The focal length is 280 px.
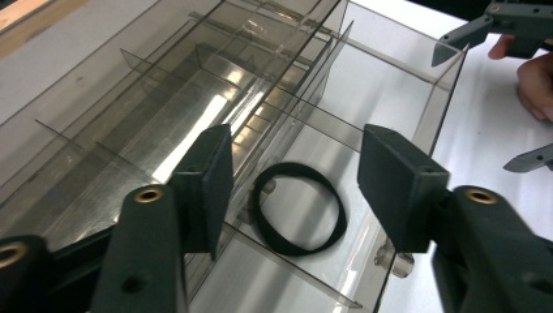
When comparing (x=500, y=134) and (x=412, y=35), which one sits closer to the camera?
(x=412, y=35)

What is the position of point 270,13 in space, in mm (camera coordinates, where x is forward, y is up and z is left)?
(206, 105, 5)

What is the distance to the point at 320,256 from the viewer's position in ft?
0.636

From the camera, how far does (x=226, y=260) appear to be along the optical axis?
7.50 inches

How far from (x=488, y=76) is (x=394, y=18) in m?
0.112

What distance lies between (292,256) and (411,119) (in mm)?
158

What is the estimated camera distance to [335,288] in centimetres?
18.3

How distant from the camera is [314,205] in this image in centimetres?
21.1

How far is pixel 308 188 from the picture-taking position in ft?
0.711

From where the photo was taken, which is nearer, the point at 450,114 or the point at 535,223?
the point at 535,223

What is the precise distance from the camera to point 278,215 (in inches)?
8.10

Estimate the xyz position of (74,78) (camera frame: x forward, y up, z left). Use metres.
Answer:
(0.182, 0.051, 0.131)

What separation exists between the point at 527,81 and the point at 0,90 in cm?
46.4

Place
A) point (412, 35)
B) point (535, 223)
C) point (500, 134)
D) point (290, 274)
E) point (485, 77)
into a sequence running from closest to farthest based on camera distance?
point (412, 35) → point (290, 274) → point (535, 223) → point (500, 134) → point (485, 77)

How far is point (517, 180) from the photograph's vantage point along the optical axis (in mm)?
224

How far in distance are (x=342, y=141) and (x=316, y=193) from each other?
5.2 cm

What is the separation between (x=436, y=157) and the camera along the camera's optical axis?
233 millimetres
